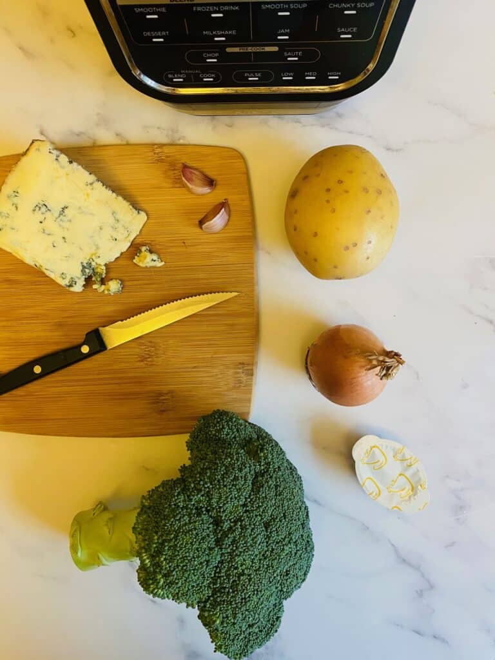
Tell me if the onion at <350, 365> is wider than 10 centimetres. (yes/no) no
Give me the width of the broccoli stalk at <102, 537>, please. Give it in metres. Somewhere near 0.048 metres.
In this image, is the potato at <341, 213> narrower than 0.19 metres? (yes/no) yes
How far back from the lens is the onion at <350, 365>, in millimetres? Approximately 505 millimetres.
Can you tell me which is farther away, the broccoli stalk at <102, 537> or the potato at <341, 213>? That's the broccoli stalk.
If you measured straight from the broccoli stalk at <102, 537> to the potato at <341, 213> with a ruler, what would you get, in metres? 0.326 metres
